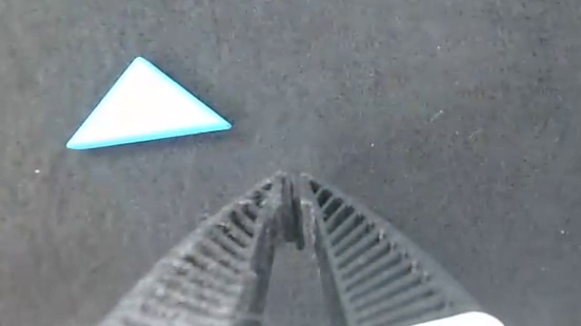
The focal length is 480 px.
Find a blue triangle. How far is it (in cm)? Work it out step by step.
Pixel: (141, 108)
Edge pixels: (137, 57), (149, 140)
Span in pixels = sqrt((149 - 137)^2 + (140 - 57)^2) = 84 px
Physical span ≈ 2.5 cm
Depth = focal length * physical span / span in pixels = 480 * 2.5 / 84 = 14.3 cm
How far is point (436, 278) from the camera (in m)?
0.090
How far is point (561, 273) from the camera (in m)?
0.146
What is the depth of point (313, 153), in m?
0.149
